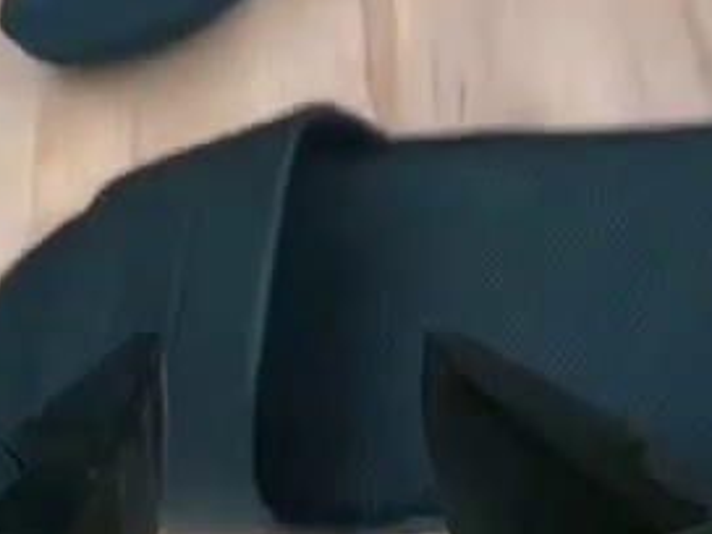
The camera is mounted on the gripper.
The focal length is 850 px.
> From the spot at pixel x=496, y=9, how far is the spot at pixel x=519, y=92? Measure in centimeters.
Around 3 centimeters.
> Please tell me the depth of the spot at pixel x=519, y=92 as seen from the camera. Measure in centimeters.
Around 22 centimeters.
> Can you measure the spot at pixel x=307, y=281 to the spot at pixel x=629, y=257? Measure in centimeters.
Around 7 centimeters.
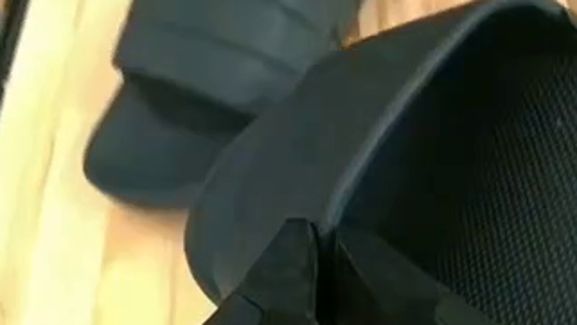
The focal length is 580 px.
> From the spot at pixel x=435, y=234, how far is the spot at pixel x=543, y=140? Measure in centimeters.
Around 3 centimeters.
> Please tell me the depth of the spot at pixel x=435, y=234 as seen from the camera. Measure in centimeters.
Around 13 centimeters.
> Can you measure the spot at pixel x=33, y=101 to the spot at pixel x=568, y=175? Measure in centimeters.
Around 30 centimeters.
